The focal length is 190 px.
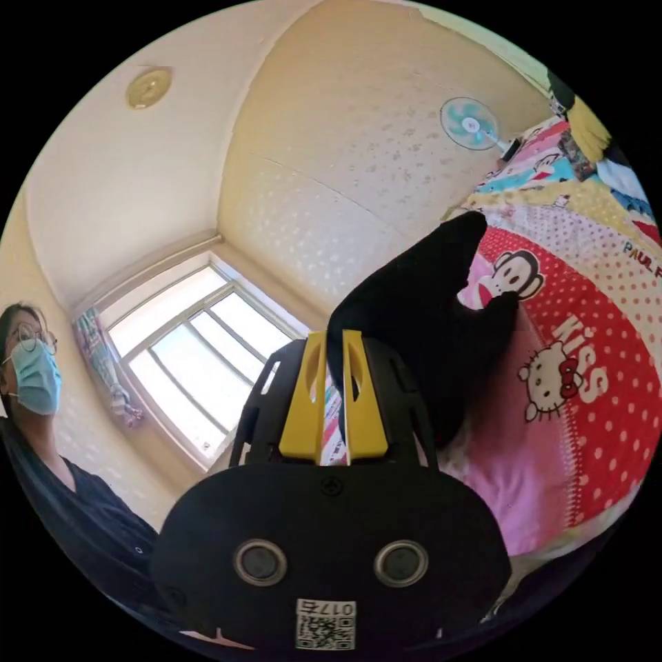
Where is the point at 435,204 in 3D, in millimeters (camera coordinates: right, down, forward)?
(828, -1037, 1165)

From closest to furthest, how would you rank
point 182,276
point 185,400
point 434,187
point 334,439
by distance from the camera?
point 334,439 < point 434,187 < point 185,400 < point 182,276

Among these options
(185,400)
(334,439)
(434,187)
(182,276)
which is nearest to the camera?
(334,439)

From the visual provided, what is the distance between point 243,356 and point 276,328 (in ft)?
2.02

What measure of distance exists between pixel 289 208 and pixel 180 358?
2018mm

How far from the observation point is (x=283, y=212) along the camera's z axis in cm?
186.5

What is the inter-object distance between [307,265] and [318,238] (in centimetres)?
39.6

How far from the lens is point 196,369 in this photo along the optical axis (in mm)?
1756

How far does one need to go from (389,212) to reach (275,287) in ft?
5.62

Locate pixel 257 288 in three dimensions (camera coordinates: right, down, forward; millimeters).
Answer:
(-955, -646, 2410)

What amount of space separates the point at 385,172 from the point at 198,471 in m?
2.87

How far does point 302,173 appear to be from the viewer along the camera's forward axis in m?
1.47

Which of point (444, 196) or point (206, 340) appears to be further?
point (206, 340)

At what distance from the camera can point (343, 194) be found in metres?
1.48

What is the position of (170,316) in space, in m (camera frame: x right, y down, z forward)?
(-1.968, -0.253, 1.905)

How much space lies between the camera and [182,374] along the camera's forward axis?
65.30 inches

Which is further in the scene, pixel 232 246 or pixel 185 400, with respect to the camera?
pixel 232 246

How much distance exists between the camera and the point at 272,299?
2.40m

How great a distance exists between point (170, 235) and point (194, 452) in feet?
8.79

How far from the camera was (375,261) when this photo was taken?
1763 millimetres

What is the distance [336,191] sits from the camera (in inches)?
58.21

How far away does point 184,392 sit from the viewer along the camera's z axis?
62.02 inches

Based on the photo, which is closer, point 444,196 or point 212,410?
point 444,196
